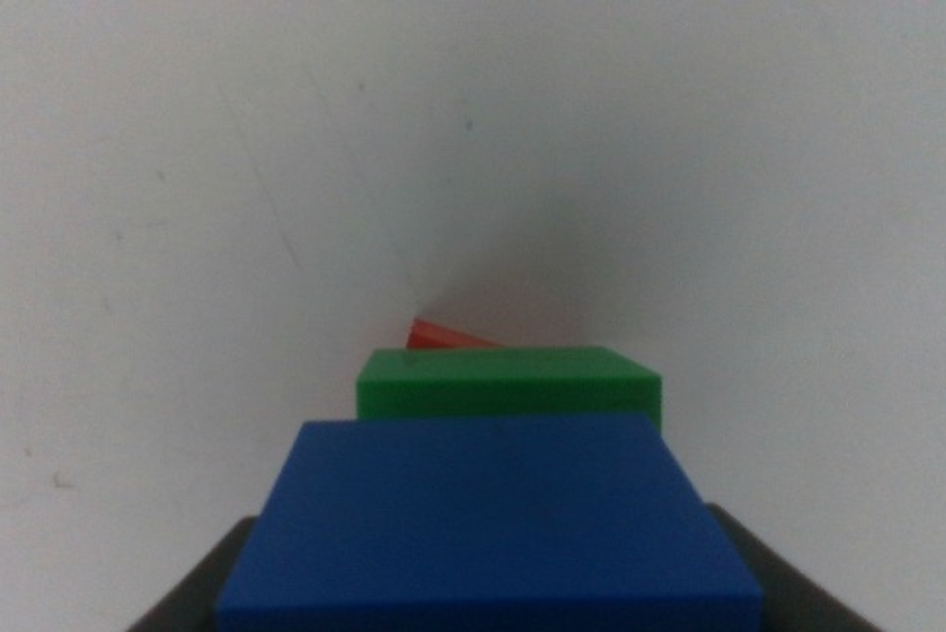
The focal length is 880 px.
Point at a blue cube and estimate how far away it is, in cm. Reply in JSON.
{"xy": [489, 552], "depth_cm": 9.4}
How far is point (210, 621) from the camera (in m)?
0.090
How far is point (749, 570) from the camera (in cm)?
9.6
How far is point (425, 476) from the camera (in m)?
0.113
